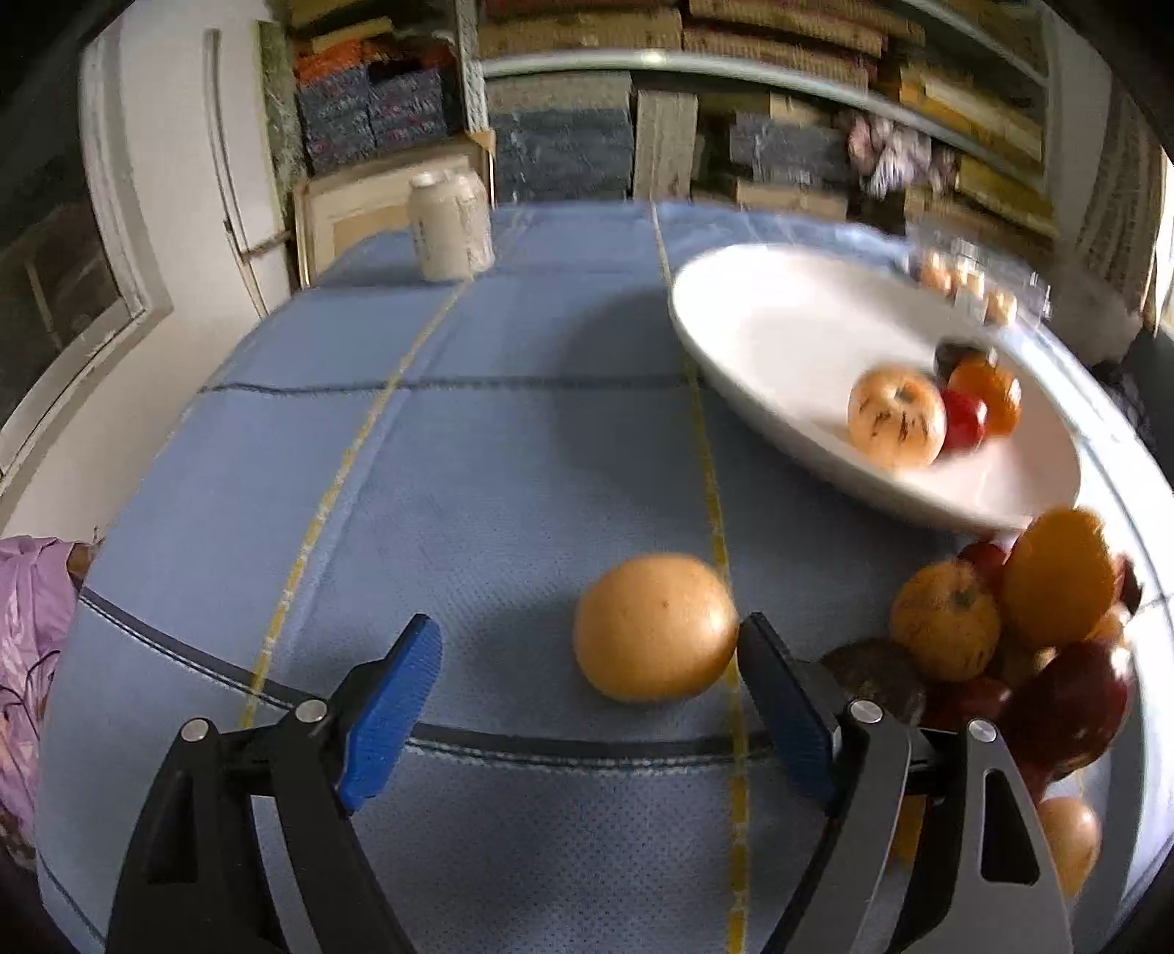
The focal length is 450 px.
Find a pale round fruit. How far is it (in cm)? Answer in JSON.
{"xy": [658, 621], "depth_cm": 10.4}
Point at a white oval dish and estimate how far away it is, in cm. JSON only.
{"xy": [780, 326], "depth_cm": 24.3}
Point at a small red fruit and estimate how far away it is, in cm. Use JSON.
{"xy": [963, 409], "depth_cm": 15.2}
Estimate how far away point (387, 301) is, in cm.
30.0
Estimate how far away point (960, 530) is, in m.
0.122
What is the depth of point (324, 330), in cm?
27.4
